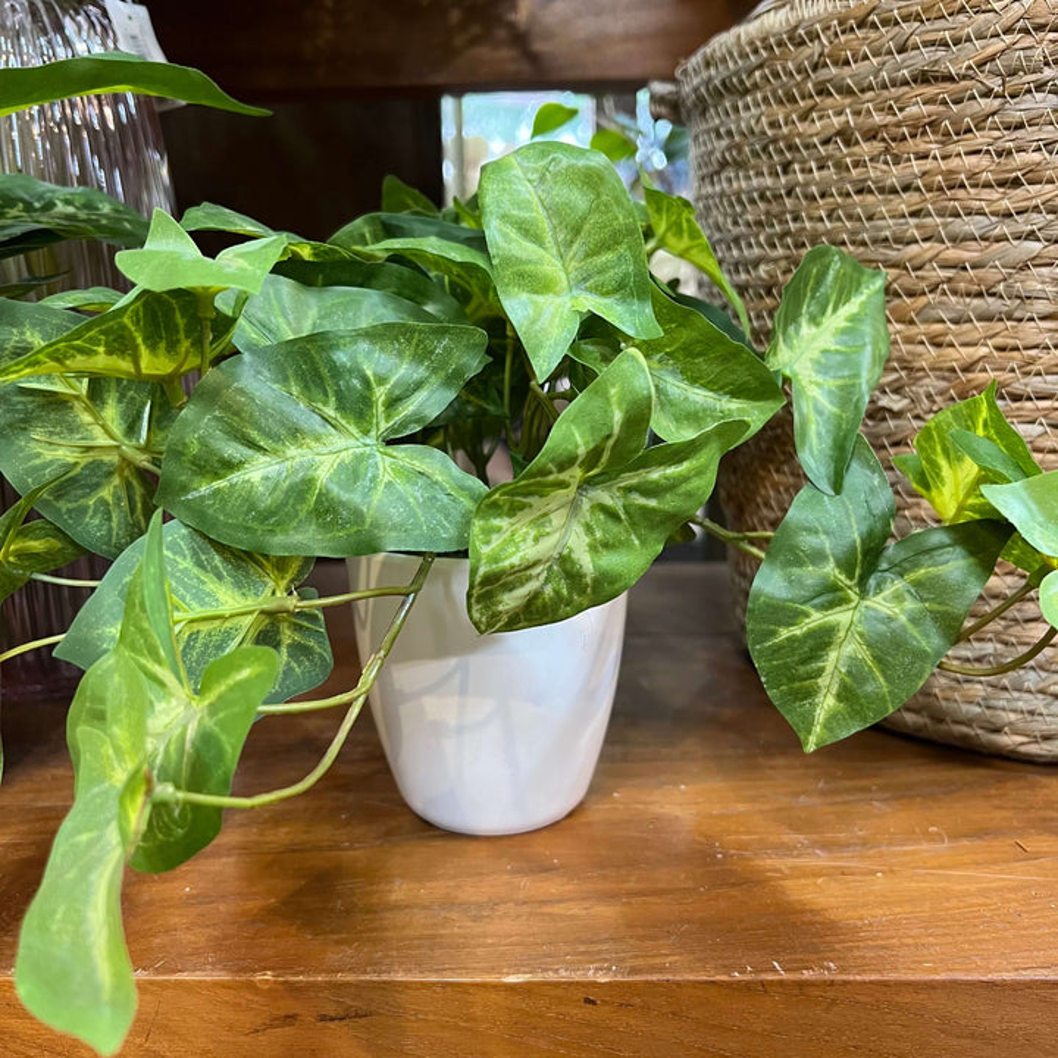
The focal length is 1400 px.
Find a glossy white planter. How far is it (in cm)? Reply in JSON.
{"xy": [485, 701], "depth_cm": 59.9}
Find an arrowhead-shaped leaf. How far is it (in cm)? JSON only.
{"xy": [116, 808], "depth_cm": 44.0}
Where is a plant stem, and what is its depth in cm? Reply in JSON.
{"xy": [343, 731], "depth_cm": 50.0}
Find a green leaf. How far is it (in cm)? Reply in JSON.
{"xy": [91, 867], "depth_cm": 42.4}
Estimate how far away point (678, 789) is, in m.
0.68
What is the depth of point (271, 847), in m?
0.63
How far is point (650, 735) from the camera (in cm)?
74.6
